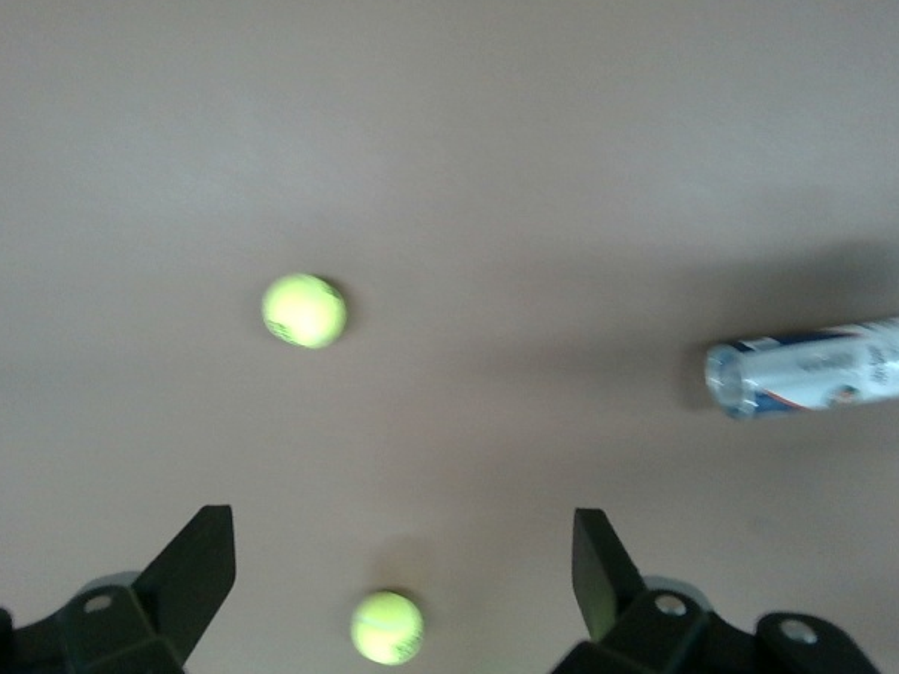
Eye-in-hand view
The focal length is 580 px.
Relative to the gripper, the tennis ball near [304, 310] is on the left.
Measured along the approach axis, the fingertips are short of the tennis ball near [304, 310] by 14.5 inches.
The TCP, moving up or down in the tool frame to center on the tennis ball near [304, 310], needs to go 1.7 inches up.
